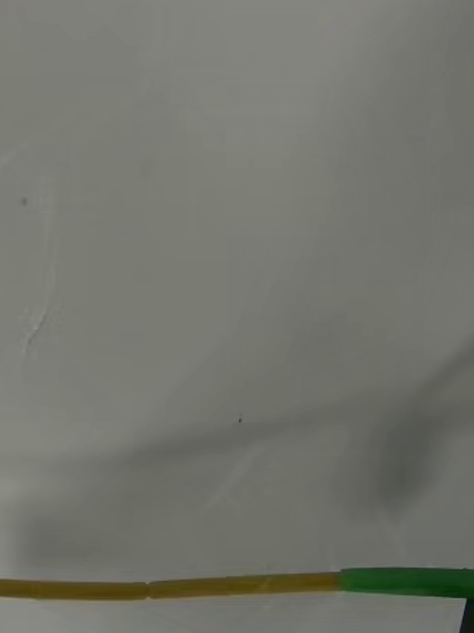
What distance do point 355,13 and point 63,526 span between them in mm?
113

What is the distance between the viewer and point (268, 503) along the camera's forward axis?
0.122 metres

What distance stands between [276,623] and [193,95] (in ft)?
0.387

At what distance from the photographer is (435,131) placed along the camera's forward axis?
9.7 cm

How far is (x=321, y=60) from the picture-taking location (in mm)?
92

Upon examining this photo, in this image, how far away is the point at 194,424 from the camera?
0.114 meters

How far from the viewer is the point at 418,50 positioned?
93mm

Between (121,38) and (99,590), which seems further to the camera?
(99,590)

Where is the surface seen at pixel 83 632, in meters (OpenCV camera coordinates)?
(-0.037, 0.076, 0.133)

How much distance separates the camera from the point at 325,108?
95mm

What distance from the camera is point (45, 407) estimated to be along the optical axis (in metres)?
0.111

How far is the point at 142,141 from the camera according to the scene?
0.311 ft

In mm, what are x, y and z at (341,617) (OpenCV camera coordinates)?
(25, 72, 135)

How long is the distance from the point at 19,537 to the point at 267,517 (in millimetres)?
55

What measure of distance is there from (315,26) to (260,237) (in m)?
0.034

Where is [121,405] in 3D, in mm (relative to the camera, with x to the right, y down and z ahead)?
(-23, 18, 112)

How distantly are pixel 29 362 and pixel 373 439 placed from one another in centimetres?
7.0

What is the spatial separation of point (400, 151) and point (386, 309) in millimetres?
28

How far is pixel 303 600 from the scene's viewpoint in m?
0.132
